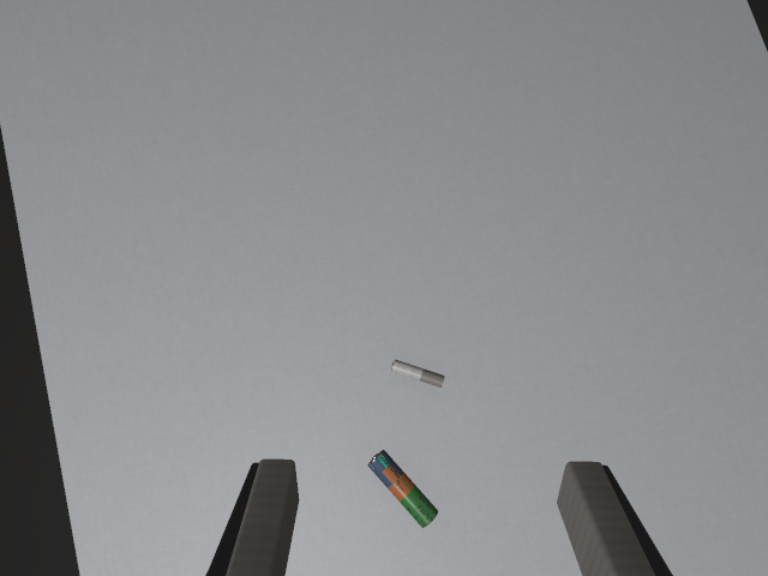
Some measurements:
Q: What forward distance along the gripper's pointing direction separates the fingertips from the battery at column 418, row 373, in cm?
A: 25.2 cm
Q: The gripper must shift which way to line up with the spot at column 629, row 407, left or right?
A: right
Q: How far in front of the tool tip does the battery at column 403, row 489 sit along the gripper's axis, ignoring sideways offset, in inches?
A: 7.7 in
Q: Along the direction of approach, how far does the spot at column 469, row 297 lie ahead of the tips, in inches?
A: 11.7 in
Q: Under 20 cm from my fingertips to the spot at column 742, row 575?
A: no
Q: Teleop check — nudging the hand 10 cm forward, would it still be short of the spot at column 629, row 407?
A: yes
